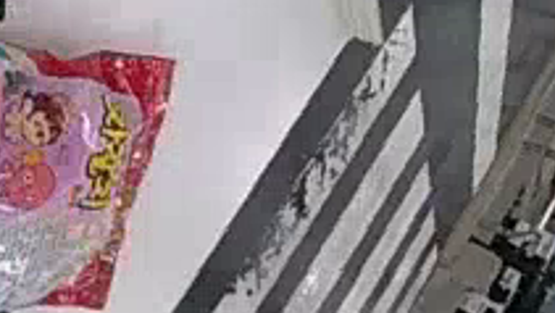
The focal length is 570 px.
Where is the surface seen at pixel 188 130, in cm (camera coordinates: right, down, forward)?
(-7.9, -2.3, 49.9)

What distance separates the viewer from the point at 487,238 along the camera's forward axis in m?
6.638

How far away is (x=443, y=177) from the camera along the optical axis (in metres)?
4.905

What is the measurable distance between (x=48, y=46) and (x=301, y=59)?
12.78 inches

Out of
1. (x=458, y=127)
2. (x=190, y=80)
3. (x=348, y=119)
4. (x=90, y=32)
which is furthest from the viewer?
(x=458, y=127)

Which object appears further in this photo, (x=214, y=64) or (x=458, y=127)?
(x=458, y=127)

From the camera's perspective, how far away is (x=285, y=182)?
8.101ft

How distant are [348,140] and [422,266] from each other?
3.229 metres

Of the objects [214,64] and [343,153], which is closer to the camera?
[214,64]

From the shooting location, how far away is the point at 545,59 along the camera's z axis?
6.849 m

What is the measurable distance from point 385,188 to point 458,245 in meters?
3.004

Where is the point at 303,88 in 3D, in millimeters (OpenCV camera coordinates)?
(28, -77, 654)

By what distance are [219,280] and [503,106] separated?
4459 mm

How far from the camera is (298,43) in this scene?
598mm

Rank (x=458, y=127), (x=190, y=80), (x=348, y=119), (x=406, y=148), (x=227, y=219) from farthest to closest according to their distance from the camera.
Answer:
(x=458, y=127), (x=406, y=148), (x=348, y=119), (x=227, y=219), (x=190, y=80)

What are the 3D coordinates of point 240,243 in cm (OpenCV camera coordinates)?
(-15.7, 35.9, 235.9)

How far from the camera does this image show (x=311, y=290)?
3293mm

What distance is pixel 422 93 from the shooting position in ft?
11.673

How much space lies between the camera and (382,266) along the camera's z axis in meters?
4.468

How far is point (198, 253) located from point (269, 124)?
15.7cm

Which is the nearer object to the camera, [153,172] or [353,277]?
[153,172]

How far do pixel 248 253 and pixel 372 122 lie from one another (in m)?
1.042

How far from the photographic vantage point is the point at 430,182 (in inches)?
181.64
